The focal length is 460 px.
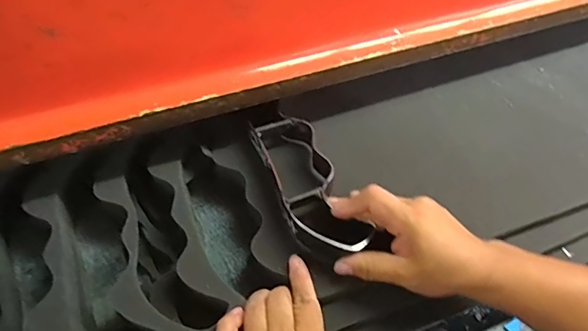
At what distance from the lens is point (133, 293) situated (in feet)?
1.231

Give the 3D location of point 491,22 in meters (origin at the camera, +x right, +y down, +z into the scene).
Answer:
(0.216, -0.153, 0.500)

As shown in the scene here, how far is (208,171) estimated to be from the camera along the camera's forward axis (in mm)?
497

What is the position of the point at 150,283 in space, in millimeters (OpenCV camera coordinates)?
(-137, 114, 436)

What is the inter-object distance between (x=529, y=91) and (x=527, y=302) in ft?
1.010

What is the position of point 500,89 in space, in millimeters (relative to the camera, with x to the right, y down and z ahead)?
(248, -90, 544)

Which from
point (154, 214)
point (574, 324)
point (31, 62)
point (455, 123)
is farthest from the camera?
point (455, 123)

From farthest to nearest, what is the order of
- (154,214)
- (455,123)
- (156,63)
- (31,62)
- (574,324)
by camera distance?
(455,123)
(154,214)
(156,63)
(31,62)
(574,324)

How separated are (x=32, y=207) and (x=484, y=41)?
19.22 inches

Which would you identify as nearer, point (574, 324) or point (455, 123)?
point (574, 324)

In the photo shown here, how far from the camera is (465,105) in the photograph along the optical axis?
0.537 m

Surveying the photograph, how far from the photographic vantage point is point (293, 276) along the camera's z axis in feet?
1.266

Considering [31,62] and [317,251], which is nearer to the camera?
[31,62]

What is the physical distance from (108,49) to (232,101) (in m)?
0.110

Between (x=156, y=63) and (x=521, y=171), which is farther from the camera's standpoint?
(x=521, y=171)

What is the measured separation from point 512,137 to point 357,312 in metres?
0.289

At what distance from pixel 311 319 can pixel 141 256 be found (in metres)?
0.188

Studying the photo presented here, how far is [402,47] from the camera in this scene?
1.547ft

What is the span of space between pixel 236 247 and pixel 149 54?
206mm

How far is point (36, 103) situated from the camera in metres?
0.372

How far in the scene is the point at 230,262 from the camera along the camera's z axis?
0.467 meters

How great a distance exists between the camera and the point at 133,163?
0.471 metres

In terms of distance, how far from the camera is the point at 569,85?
0.549m
